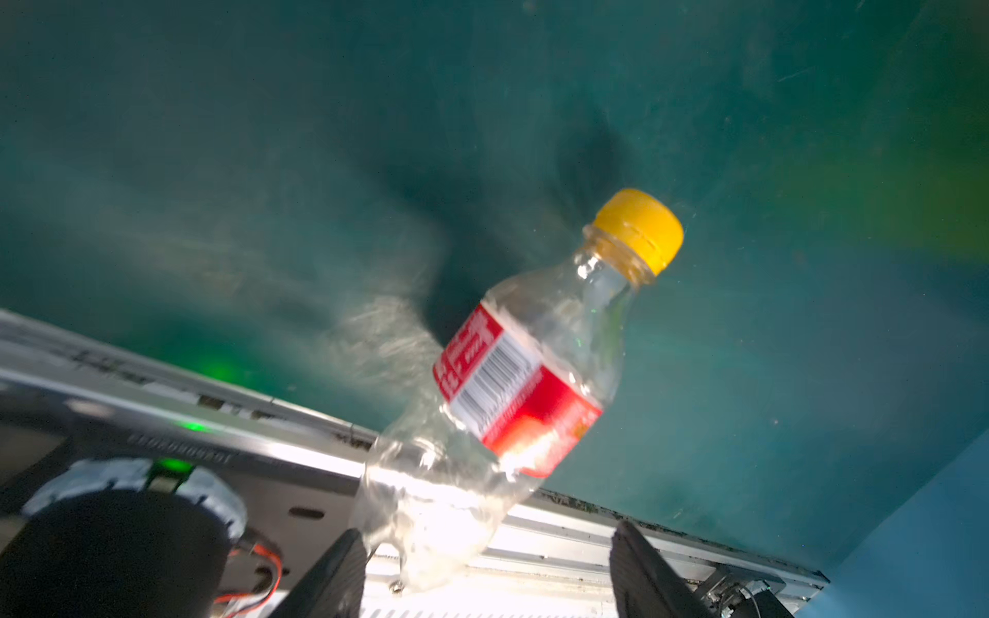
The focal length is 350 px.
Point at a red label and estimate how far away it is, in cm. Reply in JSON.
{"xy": [513, 402], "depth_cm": 11.0}
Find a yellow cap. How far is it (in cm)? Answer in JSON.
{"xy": [636, 220], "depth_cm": 11.0}
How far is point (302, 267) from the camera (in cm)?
12.5
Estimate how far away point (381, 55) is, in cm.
10.5
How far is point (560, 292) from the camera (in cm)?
11.4
